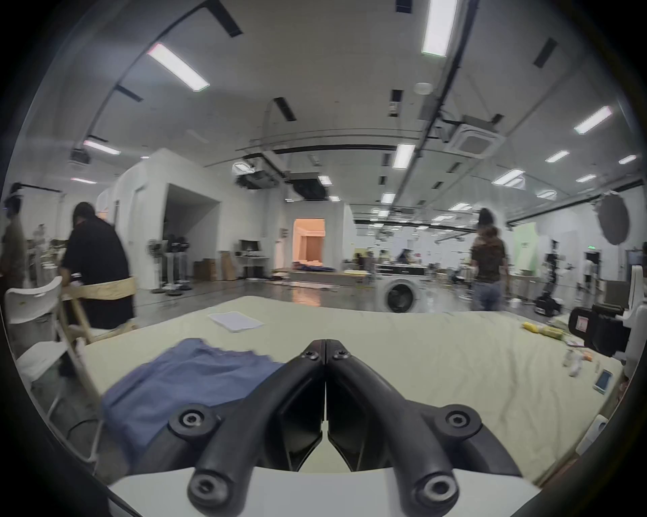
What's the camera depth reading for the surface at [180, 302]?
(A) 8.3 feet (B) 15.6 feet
(A)
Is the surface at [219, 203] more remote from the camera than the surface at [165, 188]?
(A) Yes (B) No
(A)
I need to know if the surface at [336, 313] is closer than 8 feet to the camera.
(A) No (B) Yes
(B)
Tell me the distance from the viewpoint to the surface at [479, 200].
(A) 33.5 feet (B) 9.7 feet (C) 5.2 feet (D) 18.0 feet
(D)
